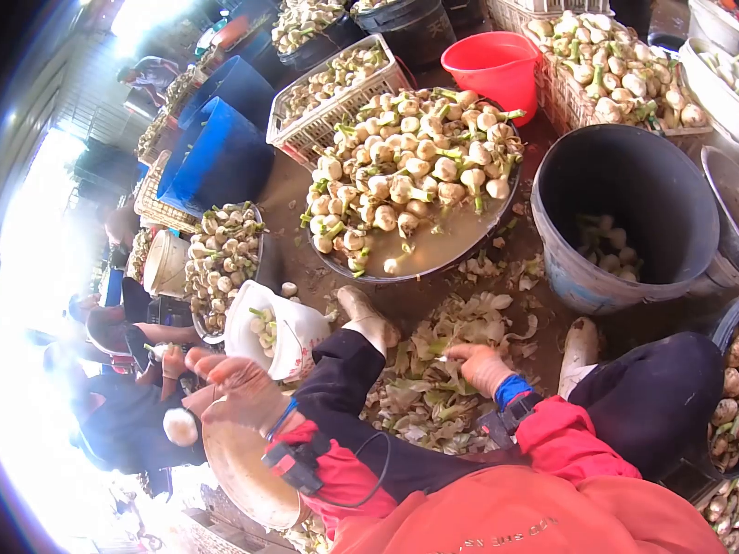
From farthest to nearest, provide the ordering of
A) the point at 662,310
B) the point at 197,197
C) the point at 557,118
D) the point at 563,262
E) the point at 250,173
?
the point at 250,173
the point at 197,197
the point at 557,118
the point at 662,310
the point at 563,262

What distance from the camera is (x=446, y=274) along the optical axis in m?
0.748

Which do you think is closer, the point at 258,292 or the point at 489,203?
the point at 489,203

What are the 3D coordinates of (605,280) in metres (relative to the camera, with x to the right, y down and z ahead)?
(0.301, 0.002, 0.277)

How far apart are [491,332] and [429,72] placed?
42.89 inches

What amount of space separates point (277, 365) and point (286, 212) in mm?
746

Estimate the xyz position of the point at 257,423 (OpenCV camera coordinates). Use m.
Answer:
(-0.146, 0.177, 0.303)

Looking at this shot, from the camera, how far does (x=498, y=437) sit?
34.0cm

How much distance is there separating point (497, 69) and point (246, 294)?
35.93 inches

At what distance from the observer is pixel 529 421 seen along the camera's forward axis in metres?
0.303

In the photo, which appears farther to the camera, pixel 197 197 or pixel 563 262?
pixel 197 197

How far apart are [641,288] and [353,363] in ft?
1.694

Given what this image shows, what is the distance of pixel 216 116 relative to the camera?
1.064 meters

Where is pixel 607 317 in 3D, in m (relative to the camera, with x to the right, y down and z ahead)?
(0.544, 0.094, 0.488)

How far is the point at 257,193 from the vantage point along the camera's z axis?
52.72 inches

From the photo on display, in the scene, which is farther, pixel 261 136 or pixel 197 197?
pixel 261 136

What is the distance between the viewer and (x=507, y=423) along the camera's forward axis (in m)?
0.344

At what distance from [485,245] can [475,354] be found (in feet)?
1.175

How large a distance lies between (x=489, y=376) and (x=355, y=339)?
0.321m

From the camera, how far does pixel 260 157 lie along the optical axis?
1316 mm

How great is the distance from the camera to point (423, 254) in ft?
2.029

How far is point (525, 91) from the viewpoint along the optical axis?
1.868ft

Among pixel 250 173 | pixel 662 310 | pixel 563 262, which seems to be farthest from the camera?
pixel 250 173
